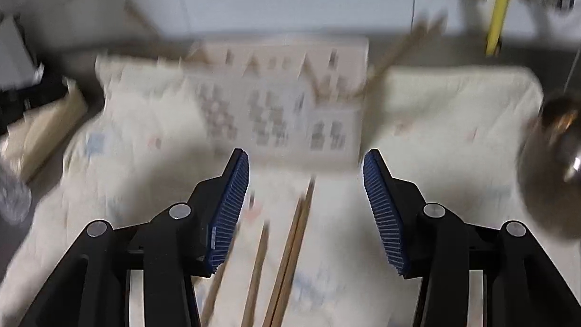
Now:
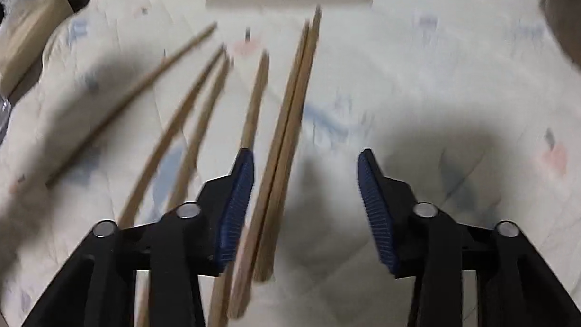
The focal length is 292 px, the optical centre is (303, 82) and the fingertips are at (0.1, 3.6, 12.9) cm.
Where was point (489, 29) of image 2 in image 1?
[460, 193]
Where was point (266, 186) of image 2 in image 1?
out of view
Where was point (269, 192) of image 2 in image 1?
out of view
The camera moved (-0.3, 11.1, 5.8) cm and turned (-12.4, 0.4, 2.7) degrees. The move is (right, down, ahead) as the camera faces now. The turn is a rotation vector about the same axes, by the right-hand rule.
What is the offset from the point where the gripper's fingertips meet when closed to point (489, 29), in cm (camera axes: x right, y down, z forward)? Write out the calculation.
In image 1: (460, 193)
Lens distortion: too large to triangulate
Depth ≈ 24.1 cm
Right of the camera ≈ 18.2 cm
Down from the camera ≈ -5.2 cm
From the fingertips = (right, down, depth) − fingertips = (18.2, -5.2, 24.1) − (0.1, 3.6, 12.9) = (18.1, -8.8, 11.2) cm
If I closed now, would that point be between the fingertips? no
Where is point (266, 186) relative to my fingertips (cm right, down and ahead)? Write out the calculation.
In image 1: out of view, so can't triangulate
Depth ≈ 16.7 cm
Right of the camera ≈ -2.2 cm
Down from the camera ≈ 6.3 cm
From the fingertips = (right, down, depth) − fingertips = (-2.2, 6.3, 16.7) − (0.1, 3.6, 12.9) = (-2.3, 2.7, 3.8) cm
If I closed now, would that point be between the fingertips? no
